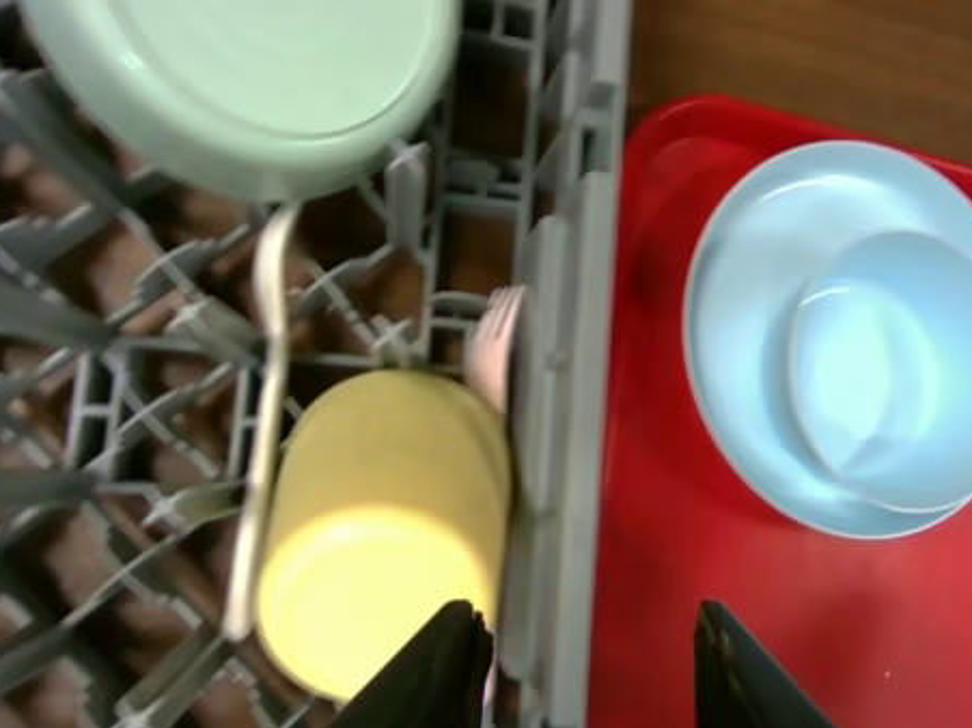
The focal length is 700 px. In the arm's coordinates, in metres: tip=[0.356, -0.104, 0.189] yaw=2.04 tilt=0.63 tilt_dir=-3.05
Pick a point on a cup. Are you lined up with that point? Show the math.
Cup: at (397, 474)
Spot straight below the gripper: (499, 559)
Error right in the image ≈ -0.026 m
Error up in the image ≈ 0.022 m
Image right, in the arm's axes = (cos(yaw), sin(yaw)) = (cos(2.04), sin(2.04)) = (-0.452, 0.892)
Image up, in the arm's axes = (-sin(yaw), cos(yaw)) = (-0.892, -0.452)
Move = error right × image right + error up × image up = -0.026 × (-0.452, 0.892) + 0.022 × (-0.892, -0.452) = (-0.008, -0.033) m
Target = tip + move = (0.356, -0.104) + (-0.008, -0.033) = (0.348, -0.137) m
Distance to move = √((-0.008)² + (-0.033)²) = 0.034 m
Lined up (within 0.02 m)? 0.034 ≥ 0.02, so no
